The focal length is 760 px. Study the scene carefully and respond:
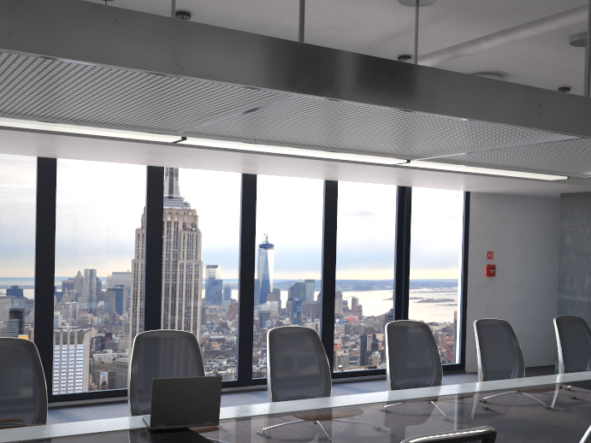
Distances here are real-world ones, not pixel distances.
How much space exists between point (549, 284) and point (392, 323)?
21.2 feet

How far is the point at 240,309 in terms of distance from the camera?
8894 millimetres

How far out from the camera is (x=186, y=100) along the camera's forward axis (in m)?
3.17

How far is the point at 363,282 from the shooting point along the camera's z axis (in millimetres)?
9811

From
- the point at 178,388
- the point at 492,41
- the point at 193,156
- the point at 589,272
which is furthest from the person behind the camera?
the point at 589,272

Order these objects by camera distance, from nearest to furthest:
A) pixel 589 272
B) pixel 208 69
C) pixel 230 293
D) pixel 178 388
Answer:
pixel 208 69 → pixel 178 388 → pixel 230 293 → pixel 589 272

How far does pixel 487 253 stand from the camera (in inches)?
425

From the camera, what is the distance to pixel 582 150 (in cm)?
429

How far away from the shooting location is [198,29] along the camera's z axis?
2.66m

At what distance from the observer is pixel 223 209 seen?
348 inches

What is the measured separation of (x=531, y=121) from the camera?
348 centimetres

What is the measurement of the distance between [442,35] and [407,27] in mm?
338

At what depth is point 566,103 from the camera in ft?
11.8

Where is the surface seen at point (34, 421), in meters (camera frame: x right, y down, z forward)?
(-1.45, 1.11, 4.21)

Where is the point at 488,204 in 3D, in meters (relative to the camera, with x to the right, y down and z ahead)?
(2.77, -0.24, 10.81)

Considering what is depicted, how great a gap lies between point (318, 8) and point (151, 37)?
2.89 metres

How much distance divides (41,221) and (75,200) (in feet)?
1.35

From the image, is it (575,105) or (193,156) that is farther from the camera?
(193,156)

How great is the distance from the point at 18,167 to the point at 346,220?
399 centimetres

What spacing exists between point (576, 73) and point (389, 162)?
200cm

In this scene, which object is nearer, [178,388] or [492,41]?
[178,388]

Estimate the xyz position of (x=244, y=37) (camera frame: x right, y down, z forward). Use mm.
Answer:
(-182, -656, 2747)

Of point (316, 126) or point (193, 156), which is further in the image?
point (193, 156)
